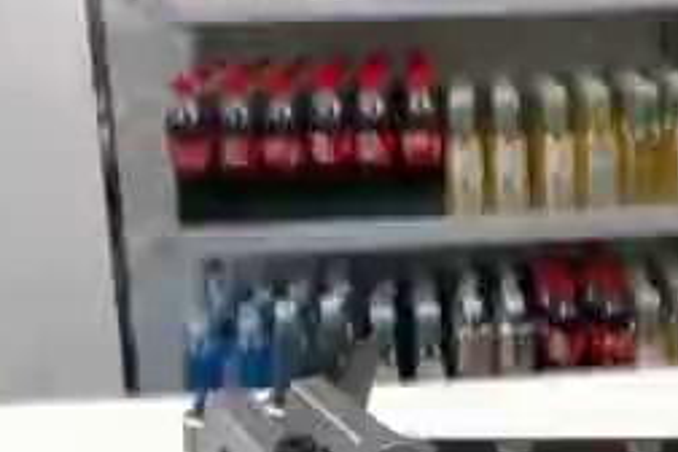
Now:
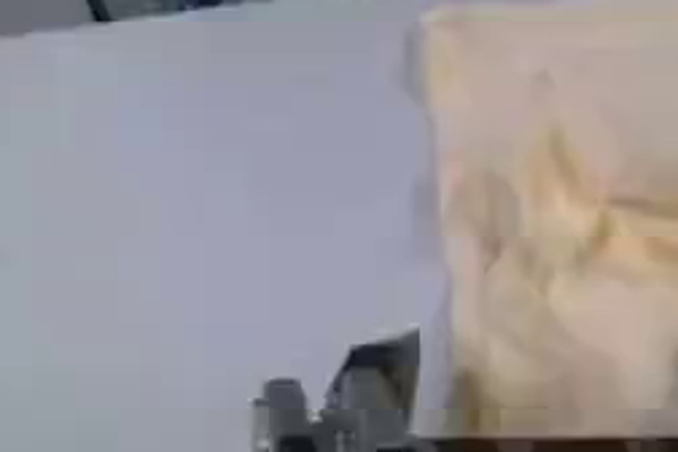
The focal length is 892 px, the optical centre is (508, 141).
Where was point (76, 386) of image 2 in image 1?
out of view
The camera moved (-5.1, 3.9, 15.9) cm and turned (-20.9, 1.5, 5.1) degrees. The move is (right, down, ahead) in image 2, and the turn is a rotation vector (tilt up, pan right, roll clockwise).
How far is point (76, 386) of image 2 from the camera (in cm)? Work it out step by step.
Match in image 1: out of view, so can't triangulate
Depth ~ 25.3 cm
